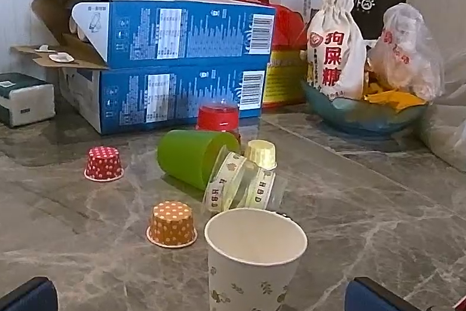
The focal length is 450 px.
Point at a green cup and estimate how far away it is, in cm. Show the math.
Position in the image: (185, 152)
Edges: (171, 176), (213, 131)
Span in pixels = √((213 - 171)² + (176 - 131)²) = 62 px
Actual span ≈ 7.7 cm
Depth = focal length × actual span / span in pixels = 450 × 7.7 / 62 = 55.9 cm
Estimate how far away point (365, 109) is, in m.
0.707
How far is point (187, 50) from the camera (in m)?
0.695
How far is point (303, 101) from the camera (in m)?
0.938
